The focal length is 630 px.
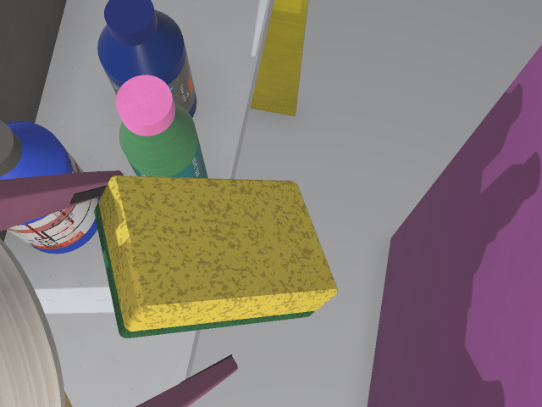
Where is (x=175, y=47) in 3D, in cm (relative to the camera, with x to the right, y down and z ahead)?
(-6.1, -10.1, 40.8)

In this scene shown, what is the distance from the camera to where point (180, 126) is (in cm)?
36.1

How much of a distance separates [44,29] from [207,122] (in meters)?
0.144

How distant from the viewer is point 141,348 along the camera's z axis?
440 mm

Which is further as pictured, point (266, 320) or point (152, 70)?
point (152, 70)

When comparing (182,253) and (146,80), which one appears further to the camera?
(146,80)

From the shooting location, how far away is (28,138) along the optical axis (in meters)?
0.368

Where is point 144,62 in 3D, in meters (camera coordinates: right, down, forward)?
(-0.079, -0.088, 0.398)

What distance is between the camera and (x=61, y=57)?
0.507m

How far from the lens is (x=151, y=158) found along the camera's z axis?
14.34 inches

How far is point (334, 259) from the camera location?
1.229 metres

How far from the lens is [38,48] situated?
480 mm

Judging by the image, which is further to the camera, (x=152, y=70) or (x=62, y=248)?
(x=62, y=248)

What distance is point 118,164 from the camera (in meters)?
0.480

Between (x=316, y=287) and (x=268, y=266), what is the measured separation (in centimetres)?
2.5

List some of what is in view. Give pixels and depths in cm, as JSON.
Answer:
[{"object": "bottle", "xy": [145, 49], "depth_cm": 39.3}]

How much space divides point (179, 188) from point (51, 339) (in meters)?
0.101

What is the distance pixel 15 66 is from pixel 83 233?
0.415 feet
